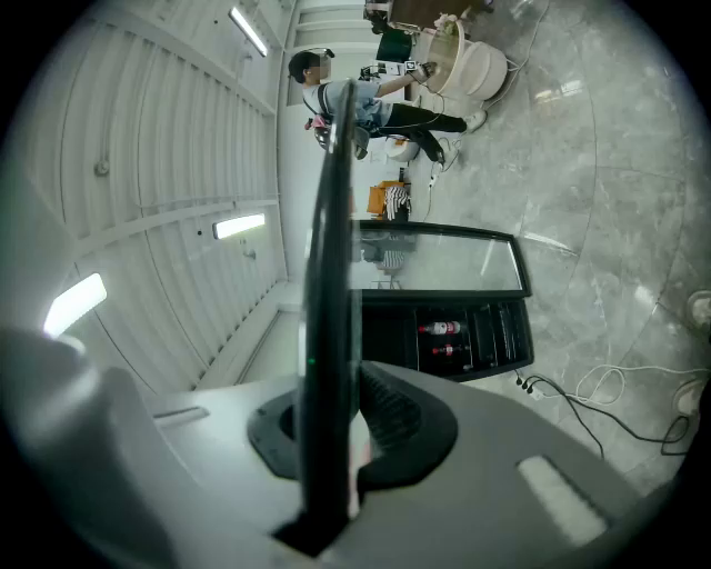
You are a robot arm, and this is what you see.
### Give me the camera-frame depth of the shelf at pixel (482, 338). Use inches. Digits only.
29.9

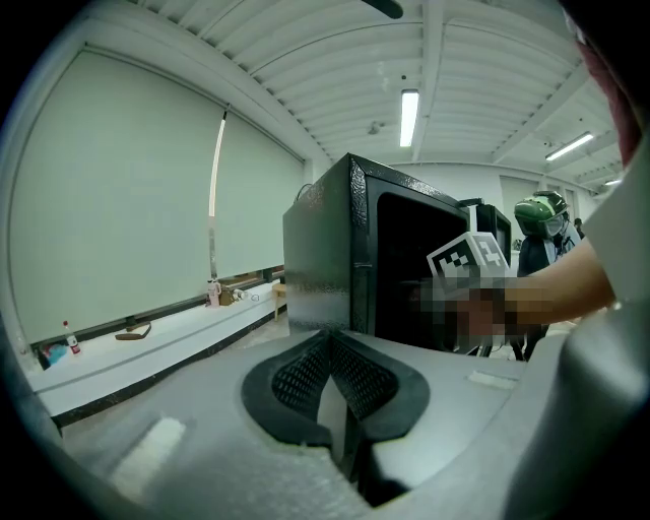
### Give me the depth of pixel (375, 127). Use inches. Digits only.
68.6

